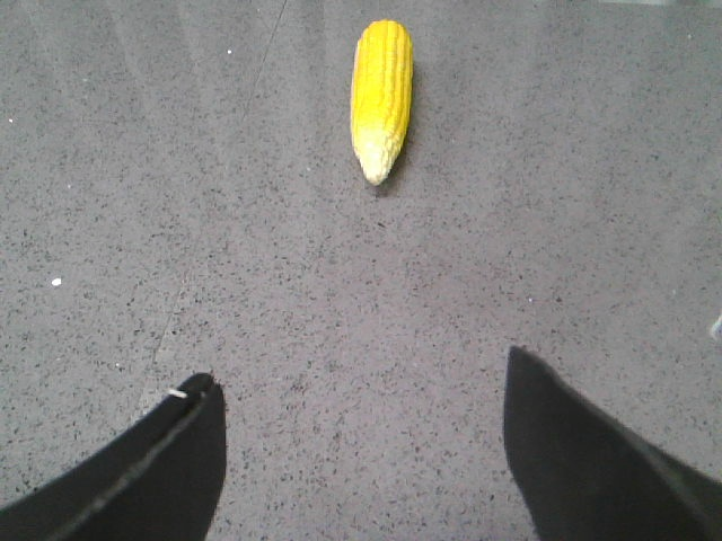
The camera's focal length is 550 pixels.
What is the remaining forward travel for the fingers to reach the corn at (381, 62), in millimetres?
373 millimetres
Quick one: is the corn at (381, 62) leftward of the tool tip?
no
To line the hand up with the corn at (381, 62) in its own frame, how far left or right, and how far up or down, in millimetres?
14 millimetres right, 61 millimetres up
